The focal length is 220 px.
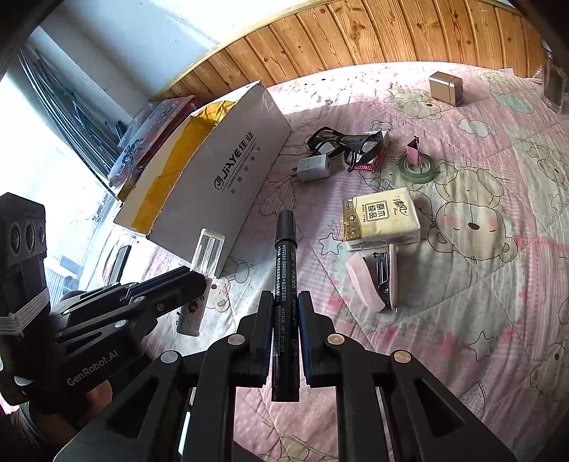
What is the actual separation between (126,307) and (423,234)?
9.69 inches

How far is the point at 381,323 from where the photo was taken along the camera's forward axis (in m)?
0.169

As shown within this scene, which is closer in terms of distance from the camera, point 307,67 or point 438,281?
point 438,281

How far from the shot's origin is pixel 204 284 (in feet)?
0.491

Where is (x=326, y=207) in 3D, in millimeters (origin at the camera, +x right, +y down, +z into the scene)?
(50, -40, 257)

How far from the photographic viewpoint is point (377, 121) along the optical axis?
0.288 metres

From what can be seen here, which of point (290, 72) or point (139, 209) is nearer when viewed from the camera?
point (139, 209)

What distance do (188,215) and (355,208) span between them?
18.2 cm

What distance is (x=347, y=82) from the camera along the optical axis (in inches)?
15.69

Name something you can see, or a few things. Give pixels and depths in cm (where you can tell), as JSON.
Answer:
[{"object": "box", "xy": [228, 171], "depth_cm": 27.3}, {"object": "black marker", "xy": [285, 270], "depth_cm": 13.2}, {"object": "tissue pack", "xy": [381, 219], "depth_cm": 18.9}, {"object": "metal tin", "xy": [446, 88]}, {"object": "pink stapler", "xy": [375, 277], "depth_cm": 17.6}]

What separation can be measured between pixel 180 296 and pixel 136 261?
439 mm

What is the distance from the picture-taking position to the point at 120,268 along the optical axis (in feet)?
1.596

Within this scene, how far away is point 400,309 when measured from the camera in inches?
6.52

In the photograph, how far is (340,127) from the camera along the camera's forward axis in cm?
32.2

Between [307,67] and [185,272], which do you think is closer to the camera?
[185,272]

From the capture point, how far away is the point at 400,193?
19.3 centimetres

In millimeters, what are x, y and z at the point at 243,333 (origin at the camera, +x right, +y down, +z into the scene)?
(-18, 39, 86)

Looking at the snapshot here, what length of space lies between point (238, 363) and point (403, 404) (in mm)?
59
